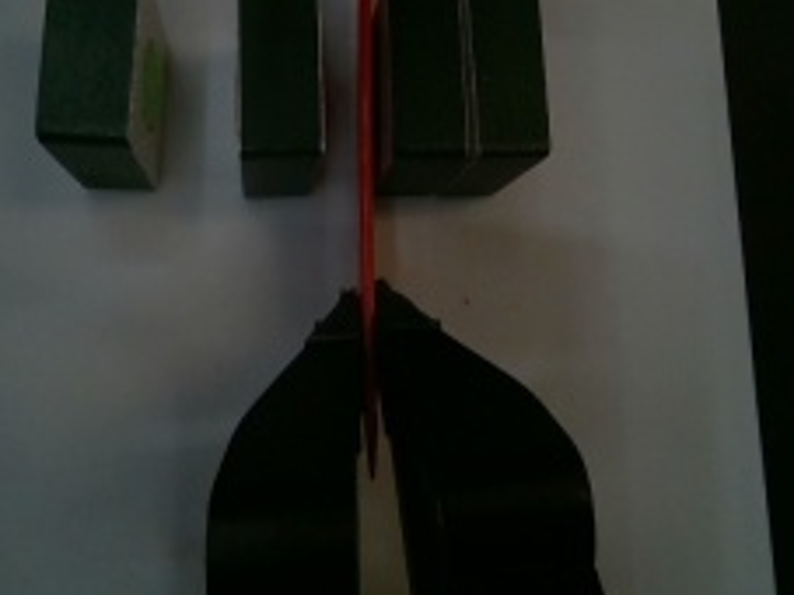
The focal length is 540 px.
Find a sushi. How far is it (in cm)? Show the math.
Position in the image: (292, 75)
Opposite edges: (239, 85), (323, 85)
Size in the image = 323 - 239 = 84 px
True size ~ 1.7 cm
Distance = focal length * true size / size in the image = 540 * 1.7 / 84 = 10.9 cm
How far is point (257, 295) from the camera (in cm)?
13.9
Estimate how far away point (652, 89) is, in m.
0.159
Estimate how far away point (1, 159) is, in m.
0.136
